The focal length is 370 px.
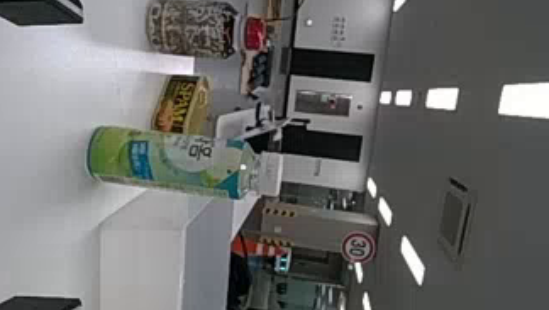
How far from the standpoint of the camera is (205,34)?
417 mm

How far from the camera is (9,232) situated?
25.5cm

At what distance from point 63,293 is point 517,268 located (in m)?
3.49

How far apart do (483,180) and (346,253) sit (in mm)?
1988

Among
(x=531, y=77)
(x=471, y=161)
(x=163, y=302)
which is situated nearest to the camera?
(x=163, y=302)

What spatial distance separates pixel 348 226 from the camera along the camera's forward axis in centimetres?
807.5

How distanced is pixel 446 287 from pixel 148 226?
15.061ft

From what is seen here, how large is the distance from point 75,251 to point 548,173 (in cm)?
329.6

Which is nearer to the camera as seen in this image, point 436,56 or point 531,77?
point 531,77

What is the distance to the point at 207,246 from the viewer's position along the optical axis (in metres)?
0.65

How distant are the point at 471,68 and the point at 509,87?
119.4cm

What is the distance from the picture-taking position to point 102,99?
0.35 meters

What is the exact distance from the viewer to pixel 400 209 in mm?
6384

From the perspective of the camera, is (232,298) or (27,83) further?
(232,298)

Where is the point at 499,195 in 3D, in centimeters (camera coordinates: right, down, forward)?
(204.3, 37.2, 339.1)

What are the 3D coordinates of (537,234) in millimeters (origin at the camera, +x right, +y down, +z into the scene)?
(1971, 599, 2786)

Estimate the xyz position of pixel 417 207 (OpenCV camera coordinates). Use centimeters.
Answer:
(213.7, 78.9, 554.7)

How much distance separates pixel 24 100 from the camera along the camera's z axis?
10.04 inches

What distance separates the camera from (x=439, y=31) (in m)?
5.74

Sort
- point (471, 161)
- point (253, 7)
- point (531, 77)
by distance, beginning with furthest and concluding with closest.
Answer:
point (253, 7)
point (471, 161)
point (531, 77)

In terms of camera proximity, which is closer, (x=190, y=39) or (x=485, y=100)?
(x=190, y=39)

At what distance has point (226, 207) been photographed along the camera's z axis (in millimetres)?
626

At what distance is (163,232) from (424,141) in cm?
584.6
